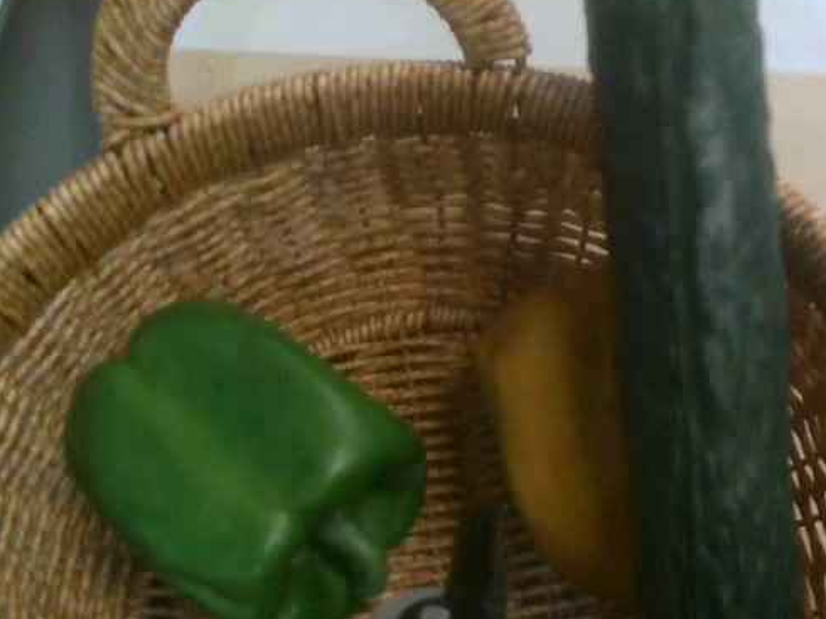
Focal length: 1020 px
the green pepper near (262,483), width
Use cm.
I'd estimate 6.0 cm.
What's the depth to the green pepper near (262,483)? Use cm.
23.0 cm, roughly.
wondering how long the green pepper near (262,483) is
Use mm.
Maybe 85 mm.
